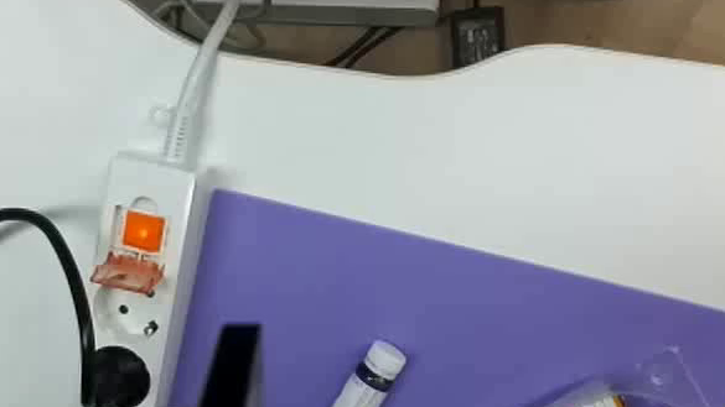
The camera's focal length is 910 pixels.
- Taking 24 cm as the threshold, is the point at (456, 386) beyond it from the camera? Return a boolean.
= true
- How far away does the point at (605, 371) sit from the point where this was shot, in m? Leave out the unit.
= 0.544
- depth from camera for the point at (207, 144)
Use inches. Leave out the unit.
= 20.9
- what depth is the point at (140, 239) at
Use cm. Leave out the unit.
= 50.1
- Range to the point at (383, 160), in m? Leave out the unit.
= 0.530
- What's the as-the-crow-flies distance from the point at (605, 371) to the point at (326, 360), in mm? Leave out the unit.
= 167
